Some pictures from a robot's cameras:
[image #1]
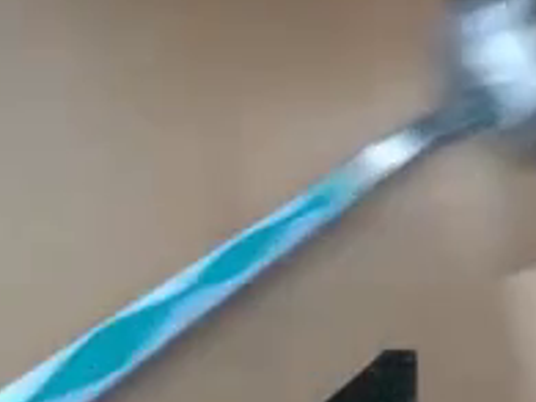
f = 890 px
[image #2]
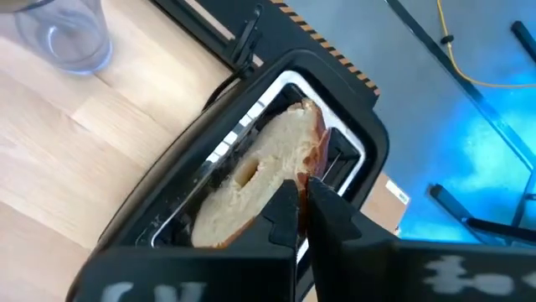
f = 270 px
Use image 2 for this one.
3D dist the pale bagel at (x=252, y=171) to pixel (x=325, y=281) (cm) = 8
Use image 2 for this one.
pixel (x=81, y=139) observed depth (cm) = 27
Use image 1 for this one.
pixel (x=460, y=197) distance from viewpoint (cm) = 17
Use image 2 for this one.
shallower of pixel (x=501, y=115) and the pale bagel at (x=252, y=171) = pale bagel at (x=252, y=171)
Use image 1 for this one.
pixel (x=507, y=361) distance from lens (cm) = 16
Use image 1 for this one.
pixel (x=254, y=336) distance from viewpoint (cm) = 17
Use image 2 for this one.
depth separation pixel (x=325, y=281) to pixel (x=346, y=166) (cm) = 13
